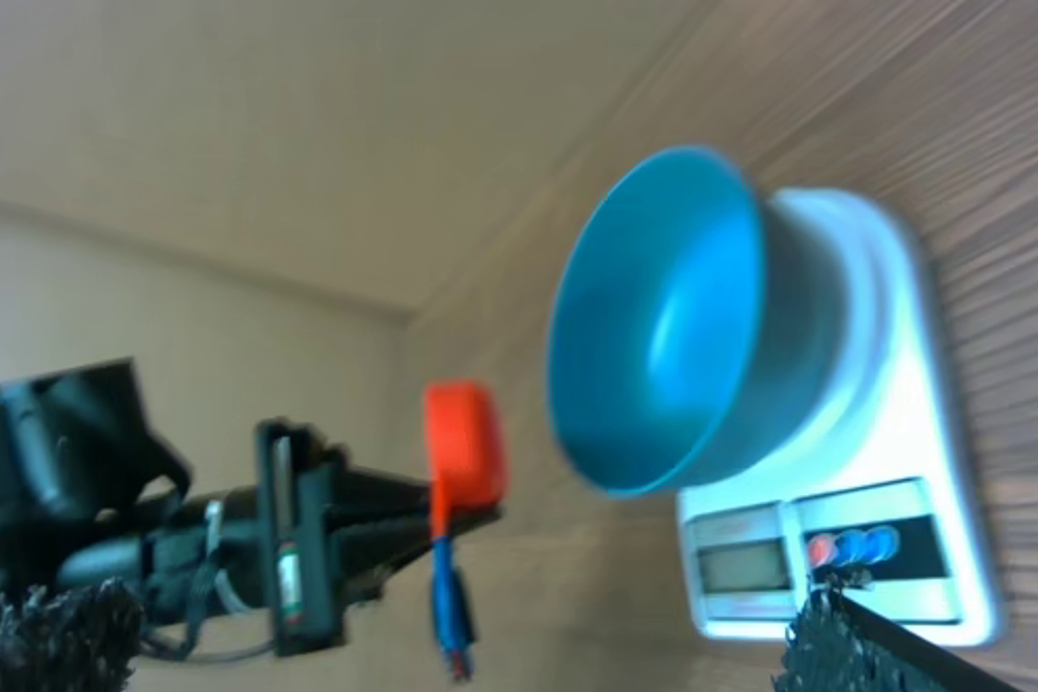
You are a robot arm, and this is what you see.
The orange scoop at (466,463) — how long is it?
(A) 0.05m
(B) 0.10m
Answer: (A)
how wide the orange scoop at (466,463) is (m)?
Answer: 0.03m
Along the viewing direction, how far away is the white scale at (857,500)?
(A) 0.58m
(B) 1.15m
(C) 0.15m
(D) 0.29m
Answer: (D)
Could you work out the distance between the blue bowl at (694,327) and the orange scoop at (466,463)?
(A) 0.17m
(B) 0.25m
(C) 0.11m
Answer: (A)
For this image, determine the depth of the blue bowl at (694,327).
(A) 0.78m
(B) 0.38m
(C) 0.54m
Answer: (B)
